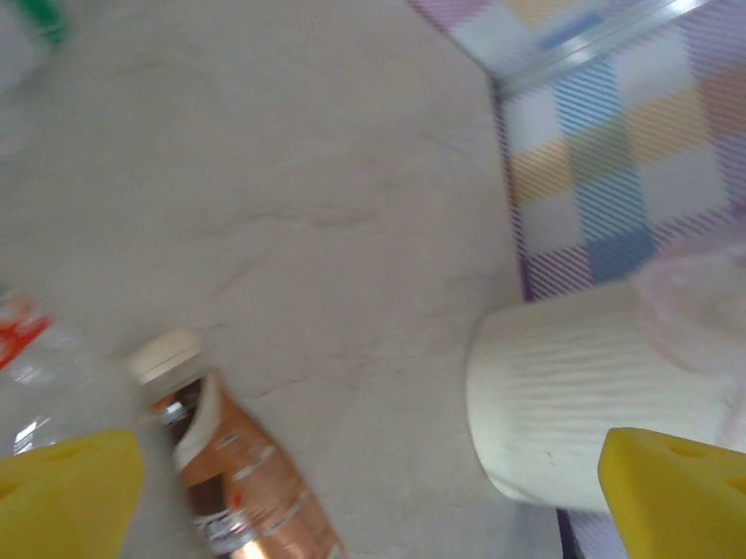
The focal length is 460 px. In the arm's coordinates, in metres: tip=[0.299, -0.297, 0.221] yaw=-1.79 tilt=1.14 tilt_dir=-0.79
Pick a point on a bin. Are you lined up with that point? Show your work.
Bin: at (583, 396)
Spot straight below the gripper: (47, 471)
Gap right in the image ≈ 0.353 m
Gap up in the image ≈ 0.060 m
Image right, in the arm's axes = (cos(yaw), sin(yaw)) = (cos(-1.79), sin(-1.79)) = (-0.217, -0.976)
Image up, in the arm's axes = (-sin(yaw), cos(yaw)) = (0.976, -0.217)
Move = gap right × image right + gap up × image up = 0.353 × (-0.217, -0.976) + 0.060 × (0.976, -0.217) = (-0.018, -0.358) m
New position = tip + move = (0.299, -0.297) + (-0.018, -0.358) = (0.281, -0.655) m
Distance to move = √((-0.018)² + (-0.358)²) = 0.358 m
Lined up (within 0.02 m)? 0.358 ≥ 0.02, so no
